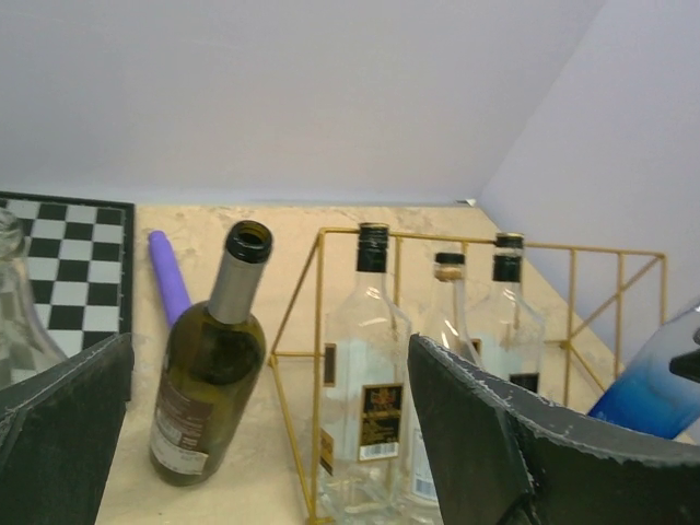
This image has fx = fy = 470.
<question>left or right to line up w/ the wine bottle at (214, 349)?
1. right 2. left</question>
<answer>2. left</answer>
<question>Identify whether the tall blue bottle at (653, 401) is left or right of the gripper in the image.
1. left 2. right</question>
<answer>2. right</answer>
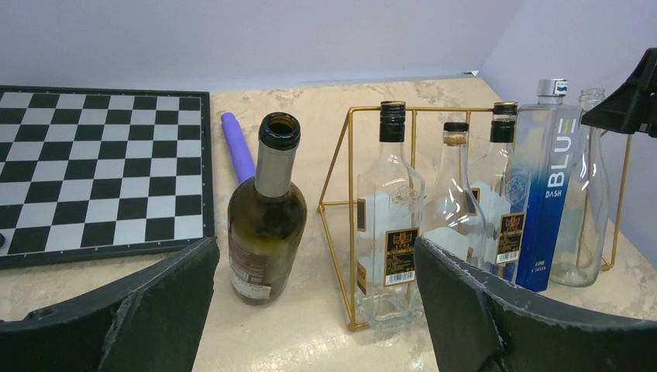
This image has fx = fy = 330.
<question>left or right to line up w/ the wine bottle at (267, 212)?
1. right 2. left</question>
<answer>2. left</answer>
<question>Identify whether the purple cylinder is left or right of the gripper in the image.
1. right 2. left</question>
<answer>2. left</answer>
